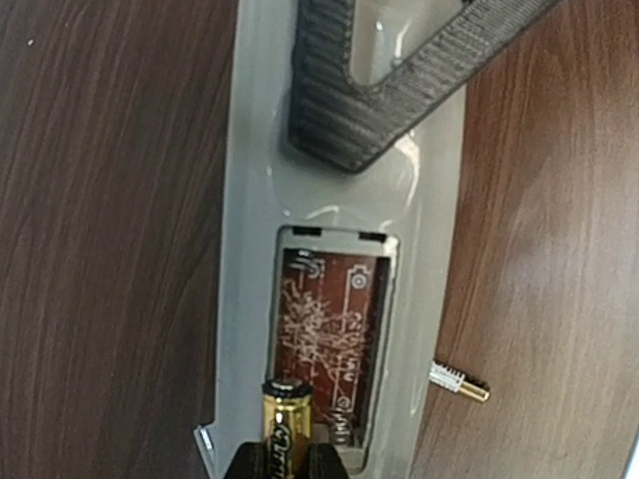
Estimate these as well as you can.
Input: Find how much deeper the spot at pixel <135, 275> is than the spot at pixel <562, 105> in this image. Report lengths in m. Just the number.
Output: 0.071
Input: Find how much deeper the spot at pixel <632, 364> is than the spot at pixel <339, 210> in this image. Report lengths in m. Just the number.
Output: 0.121
Input: Find how much deeper the spot at pixel <80, 60> is than the spot at pixel <257, 213> in this image. Report lengths in m. Just the number.
Output: 0.261
Input: If I drew a straight line from the spot at pixel <562, 105> to the spot at pixel <257, 213>, how long would it be? Report lengths in m. Just the number.
Output: 0.218
Input: How far away does the spot at pixel <324, 11> sit from the point where this was shot? Report lengths in m. Just the number.
Output: 0.073
